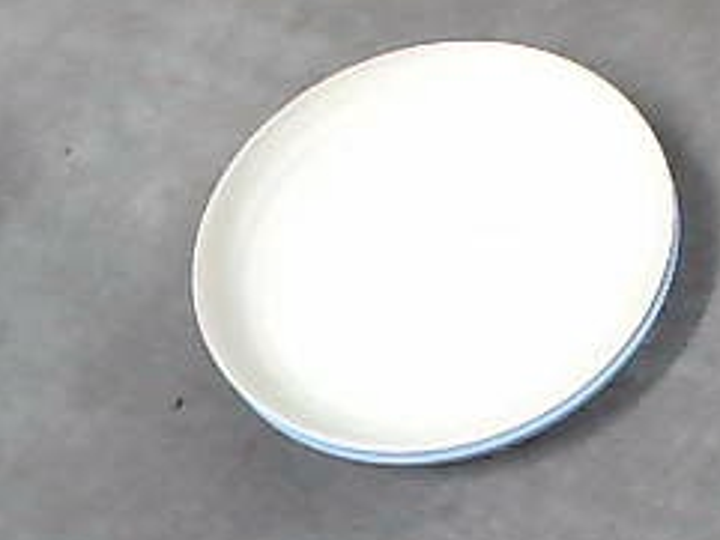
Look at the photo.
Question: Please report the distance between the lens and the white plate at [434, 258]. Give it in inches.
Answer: Around 22.3 inches.

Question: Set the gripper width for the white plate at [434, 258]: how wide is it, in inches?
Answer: 8.0 inches or so.

